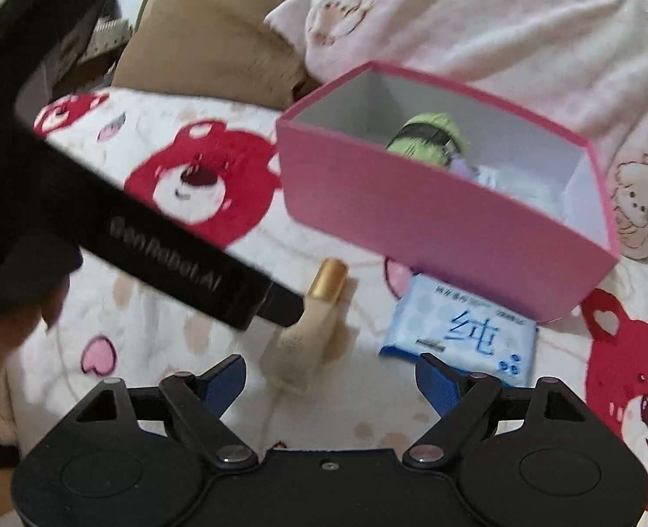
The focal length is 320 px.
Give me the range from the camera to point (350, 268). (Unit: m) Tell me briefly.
0.29m or so.
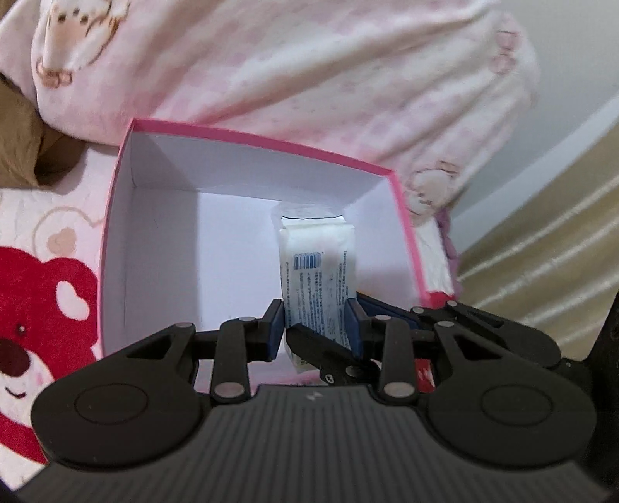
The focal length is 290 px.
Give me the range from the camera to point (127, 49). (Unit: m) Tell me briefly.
0.16m or so.
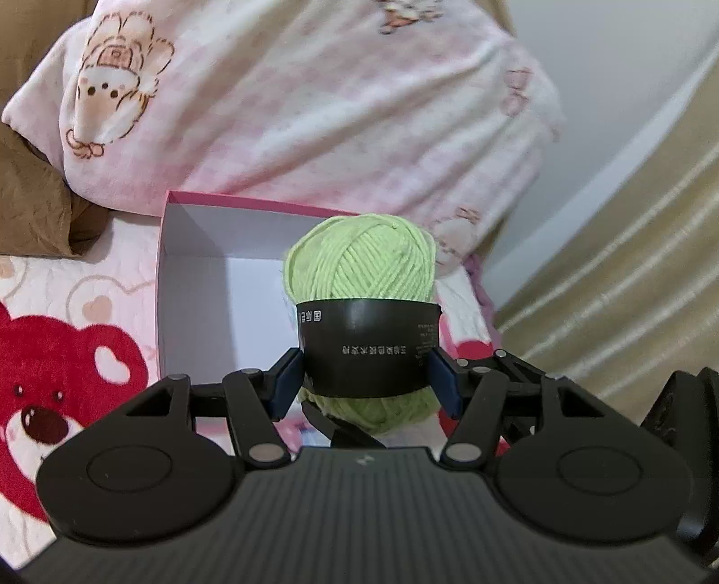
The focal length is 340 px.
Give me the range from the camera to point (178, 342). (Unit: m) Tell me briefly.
0.30m or so.
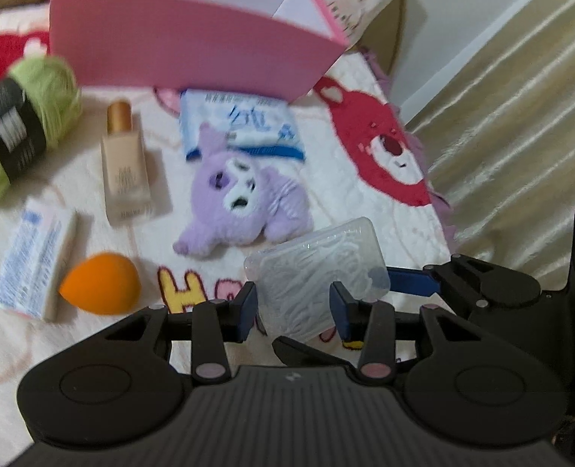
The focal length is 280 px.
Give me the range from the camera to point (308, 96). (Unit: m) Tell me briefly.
0.34m or so.
